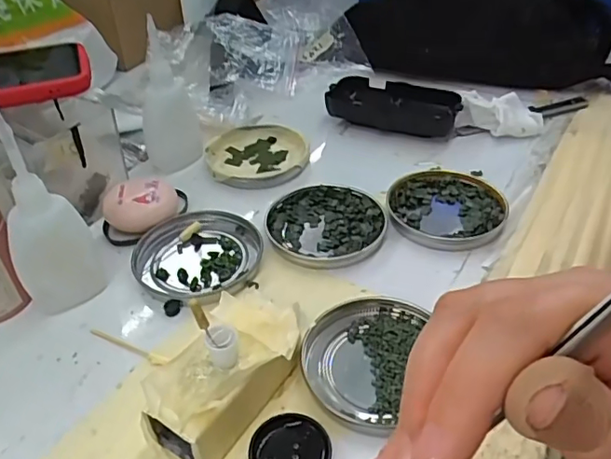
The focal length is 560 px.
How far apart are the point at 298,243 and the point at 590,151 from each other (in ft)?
0.786

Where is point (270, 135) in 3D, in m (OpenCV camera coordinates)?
(-0.029, -0.078, 0.467)

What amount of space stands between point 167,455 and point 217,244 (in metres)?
0.144

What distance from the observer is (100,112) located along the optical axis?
1.267 feet

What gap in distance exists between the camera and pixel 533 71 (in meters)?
0.521

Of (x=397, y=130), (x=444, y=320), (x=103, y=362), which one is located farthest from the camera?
(x=397, y=130)

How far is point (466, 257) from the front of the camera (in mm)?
350

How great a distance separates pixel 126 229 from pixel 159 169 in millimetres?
82

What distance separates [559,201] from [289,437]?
0.242 meters

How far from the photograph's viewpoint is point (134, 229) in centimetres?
37.3

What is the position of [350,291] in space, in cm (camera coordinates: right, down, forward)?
(2.7, 3.7, 33.3)

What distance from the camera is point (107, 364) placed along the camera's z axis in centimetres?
29.6

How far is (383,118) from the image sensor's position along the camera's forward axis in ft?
1.583

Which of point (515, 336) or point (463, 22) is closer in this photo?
point (515, 336)

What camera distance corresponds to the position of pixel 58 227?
311mm

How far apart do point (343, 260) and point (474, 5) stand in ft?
1.102

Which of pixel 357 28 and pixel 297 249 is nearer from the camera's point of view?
pixel 297 249

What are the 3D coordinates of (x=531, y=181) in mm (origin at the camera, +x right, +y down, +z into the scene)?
(167, -35, 413)

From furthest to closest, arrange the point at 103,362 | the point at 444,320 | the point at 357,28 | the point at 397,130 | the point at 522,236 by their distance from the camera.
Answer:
the point at 357,28 > the point at 397,130 > the point at 522,236 > the point at 103,362 > the point at 444,320

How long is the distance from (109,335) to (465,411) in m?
0.230

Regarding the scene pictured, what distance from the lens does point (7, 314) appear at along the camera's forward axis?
1.055 feet

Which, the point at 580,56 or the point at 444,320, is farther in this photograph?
the point at 580,56

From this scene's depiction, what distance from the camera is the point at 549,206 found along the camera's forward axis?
0.373m
